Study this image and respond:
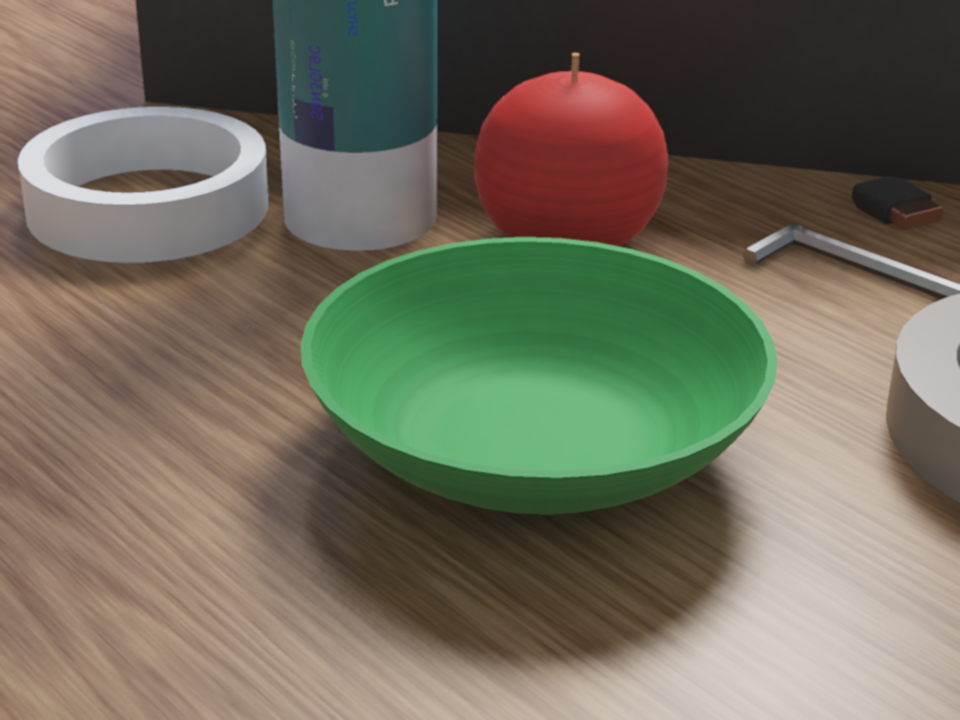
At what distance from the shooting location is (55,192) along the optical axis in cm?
60.6

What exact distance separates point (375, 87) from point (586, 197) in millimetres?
86

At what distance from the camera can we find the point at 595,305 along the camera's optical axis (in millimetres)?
546

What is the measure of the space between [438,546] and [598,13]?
299 millimetres

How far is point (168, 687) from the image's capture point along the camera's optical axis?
412 mm

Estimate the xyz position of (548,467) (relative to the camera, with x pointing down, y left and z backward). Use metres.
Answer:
(0.032, -0.021, -0.491)

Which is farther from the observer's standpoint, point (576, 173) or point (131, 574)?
point (576, 173)

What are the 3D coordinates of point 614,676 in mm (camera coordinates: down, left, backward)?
(81, -34, -417)

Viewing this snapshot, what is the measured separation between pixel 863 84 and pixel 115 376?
0.328 metres

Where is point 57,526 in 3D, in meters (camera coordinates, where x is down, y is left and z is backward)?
(0.048, 0.121, -0.469)

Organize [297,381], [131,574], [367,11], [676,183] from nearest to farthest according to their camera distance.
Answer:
1. [131,574]
2. [297,381]
3. [367,11]
4. [676,183]

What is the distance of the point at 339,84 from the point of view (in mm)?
588

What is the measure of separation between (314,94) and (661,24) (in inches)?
6.45

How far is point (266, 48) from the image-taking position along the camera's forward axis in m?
0.722

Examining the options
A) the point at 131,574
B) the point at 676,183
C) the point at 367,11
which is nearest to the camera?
the point at 131,574

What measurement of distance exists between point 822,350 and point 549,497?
0.163m

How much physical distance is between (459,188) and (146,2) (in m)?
0.172

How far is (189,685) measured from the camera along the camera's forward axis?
1.352ft

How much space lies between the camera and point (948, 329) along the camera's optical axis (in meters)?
0.526

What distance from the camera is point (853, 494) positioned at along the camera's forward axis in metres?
0.488

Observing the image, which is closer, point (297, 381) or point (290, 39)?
point (297, 381)

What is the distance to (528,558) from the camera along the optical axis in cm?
45.9

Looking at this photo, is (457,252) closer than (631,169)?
Yes
